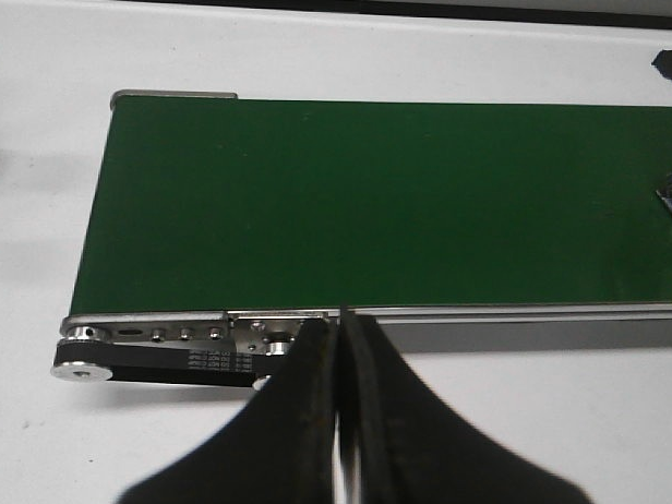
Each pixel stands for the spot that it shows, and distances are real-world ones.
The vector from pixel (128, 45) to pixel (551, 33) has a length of 40.0cm.
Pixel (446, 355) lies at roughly 35.1cm from the camera.
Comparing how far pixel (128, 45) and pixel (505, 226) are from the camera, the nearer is pixel (505, 226).
